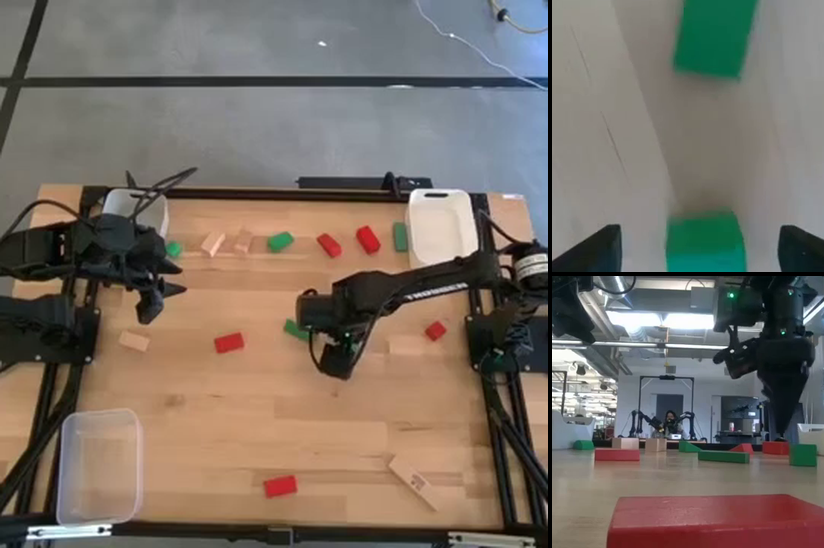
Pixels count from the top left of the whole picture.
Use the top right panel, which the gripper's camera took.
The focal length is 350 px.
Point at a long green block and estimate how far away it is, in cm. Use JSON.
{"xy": [715, 33], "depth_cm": 12.1}
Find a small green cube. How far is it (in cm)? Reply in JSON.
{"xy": [706, 263], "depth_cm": 12.4}
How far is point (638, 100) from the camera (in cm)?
14.2
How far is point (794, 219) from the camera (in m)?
0.16
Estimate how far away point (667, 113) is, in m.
0.14
